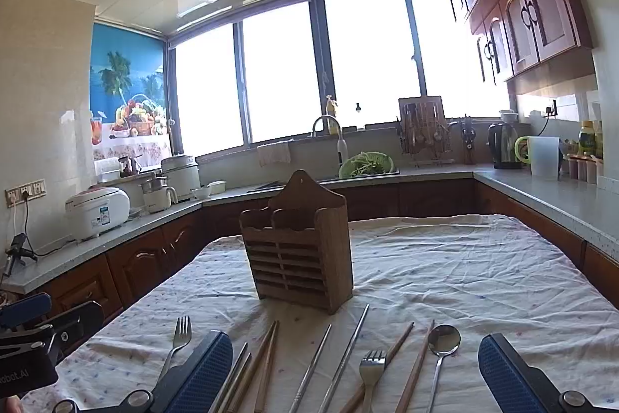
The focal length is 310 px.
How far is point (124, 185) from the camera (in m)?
1.52
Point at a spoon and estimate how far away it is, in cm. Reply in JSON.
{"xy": [442, 339], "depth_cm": 30.4}
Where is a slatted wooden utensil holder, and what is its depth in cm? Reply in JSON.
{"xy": [295, 239], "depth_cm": 39.7}
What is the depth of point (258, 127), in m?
2.19
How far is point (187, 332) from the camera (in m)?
0.38
